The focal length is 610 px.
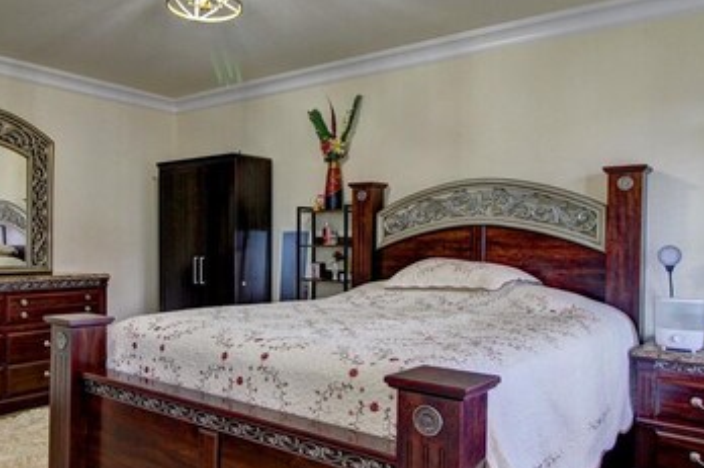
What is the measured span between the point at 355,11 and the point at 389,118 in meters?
1.04

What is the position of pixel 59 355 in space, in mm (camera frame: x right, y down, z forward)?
(-1265, 525, 2492)

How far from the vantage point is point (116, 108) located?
18.5ft

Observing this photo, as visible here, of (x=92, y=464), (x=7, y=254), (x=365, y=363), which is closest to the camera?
(x=365, y=363)

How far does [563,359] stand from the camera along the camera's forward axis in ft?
7.76

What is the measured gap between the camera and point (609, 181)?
376cm

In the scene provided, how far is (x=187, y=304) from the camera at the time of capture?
17.6ft

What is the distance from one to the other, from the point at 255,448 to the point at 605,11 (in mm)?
3365

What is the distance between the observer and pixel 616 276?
372 centimetres

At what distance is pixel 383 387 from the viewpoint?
71.7 inches

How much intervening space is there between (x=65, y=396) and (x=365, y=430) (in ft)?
4.62

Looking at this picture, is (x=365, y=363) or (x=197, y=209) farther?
(x=197, y=209)

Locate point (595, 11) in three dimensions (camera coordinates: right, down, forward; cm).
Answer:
(143, -132, 397)

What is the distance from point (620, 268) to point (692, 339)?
0.59m

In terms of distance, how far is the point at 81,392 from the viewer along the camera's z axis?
2471 millimetres

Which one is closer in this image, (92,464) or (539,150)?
(92,464)

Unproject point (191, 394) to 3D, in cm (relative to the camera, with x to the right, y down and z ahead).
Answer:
(-61, 60, 221)

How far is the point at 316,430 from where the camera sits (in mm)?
1838

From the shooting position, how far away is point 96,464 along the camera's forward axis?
2.43 m

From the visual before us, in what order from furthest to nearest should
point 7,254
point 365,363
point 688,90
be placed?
1. point 7,254
2. point 688,90
3. point 365,363

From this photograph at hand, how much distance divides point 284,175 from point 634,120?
2667 mm

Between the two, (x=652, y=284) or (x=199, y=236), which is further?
(x=199, y=236)

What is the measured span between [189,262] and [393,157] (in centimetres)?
203
